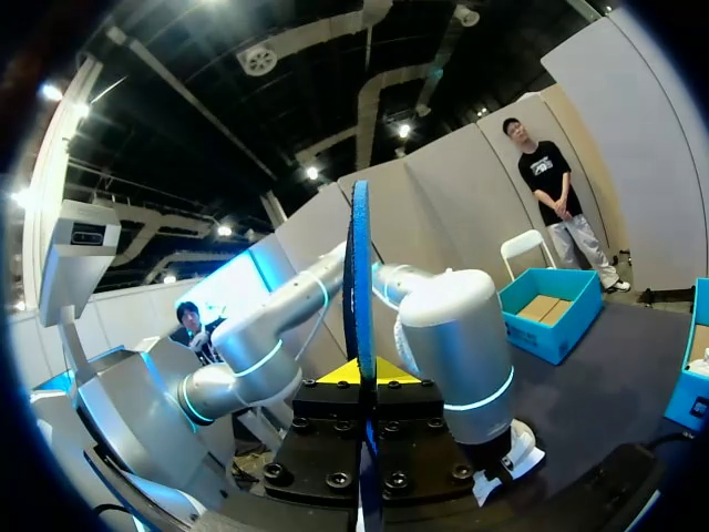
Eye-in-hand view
quick q: the point at <371, 110> farther from cam than the point at <462, 167>? Return a boolean.
Answer: true
Camera-to-point at <430, 205> range, in meters? Round it. Reply in plain English.
Answer: 2.0 m.
Find the distance between the point at <447, 298> and the camera. Report lengths in meters. Round it. Reply in plain English.
Answer: 0.2 m from the camera.
